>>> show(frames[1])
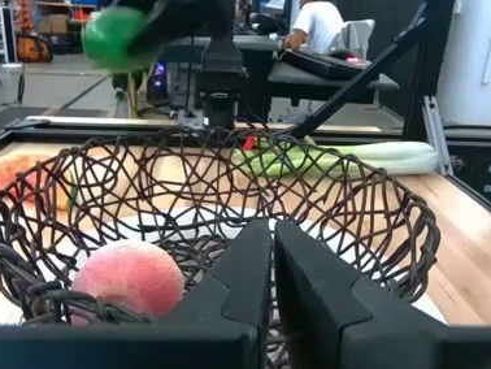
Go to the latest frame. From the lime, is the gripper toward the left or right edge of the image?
Right.
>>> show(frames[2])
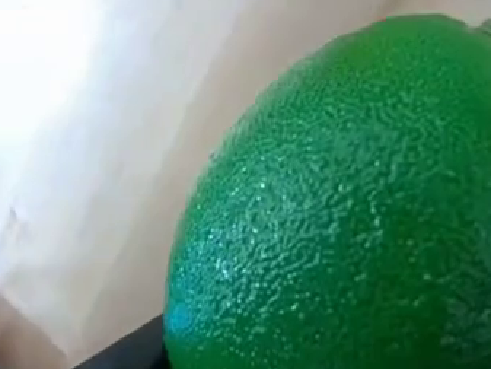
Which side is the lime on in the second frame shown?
Right.
